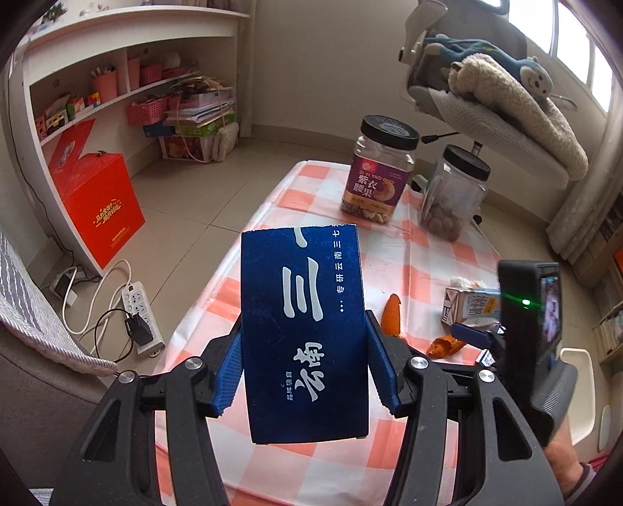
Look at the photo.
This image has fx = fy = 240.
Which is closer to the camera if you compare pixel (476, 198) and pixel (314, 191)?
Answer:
Pixel (476, 198)
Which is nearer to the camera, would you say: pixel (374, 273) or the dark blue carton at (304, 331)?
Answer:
The dark blue carton at (304, 331)
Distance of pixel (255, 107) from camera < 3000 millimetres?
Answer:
Yes
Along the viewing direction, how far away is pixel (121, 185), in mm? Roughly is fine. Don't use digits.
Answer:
Five hundred sixty-seven millimetres
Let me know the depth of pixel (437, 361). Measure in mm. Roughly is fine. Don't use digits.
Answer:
Two hundred forty-seven millimetres
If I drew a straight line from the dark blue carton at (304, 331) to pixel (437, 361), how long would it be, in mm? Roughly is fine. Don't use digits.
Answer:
Two hundred forty millimetres
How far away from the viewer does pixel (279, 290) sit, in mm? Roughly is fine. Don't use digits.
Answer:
One hundred four millimetres
